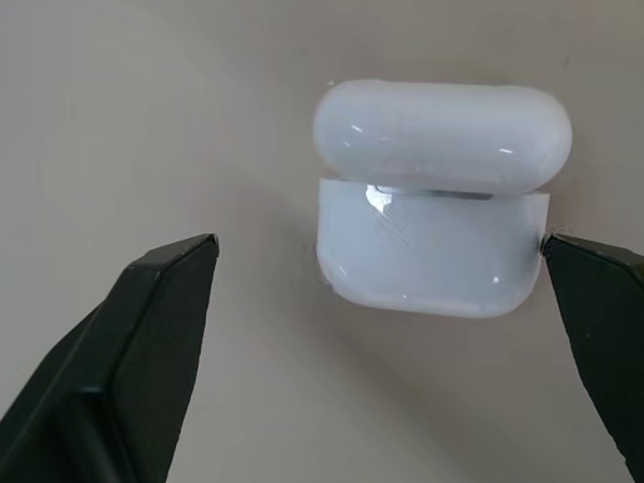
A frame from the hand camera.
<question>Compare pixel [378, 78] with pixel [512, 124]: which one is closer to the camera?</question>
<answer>pixel [512, 124]</answer>
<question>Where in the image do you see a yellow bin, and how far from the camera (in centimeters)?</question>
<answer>not in view</answer>
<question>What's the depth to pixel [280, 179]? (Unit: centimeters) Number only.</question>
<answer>11</answer>
